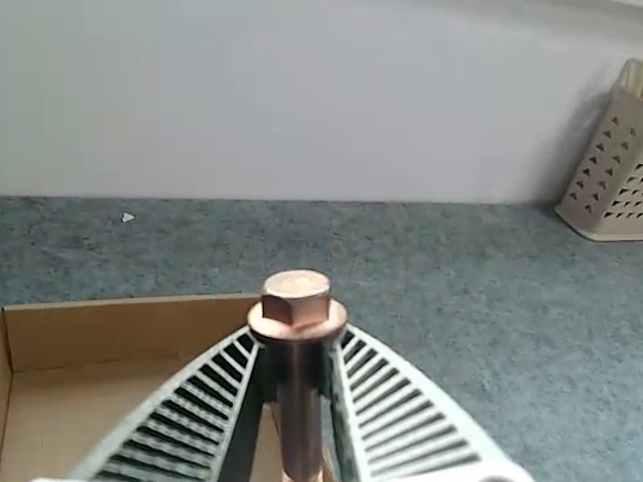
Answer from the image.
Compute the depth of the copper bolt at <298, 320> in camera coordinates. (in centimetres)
11.1 cm

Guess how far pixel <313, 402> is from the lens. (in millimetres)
118 mm

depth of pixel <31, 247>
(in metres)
0.400 m

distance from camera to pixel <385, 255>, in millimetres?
502 mm

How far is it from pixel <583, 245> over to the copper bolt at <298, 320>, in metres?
0.582 m

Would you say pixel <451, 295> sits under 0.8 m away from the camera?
Yes

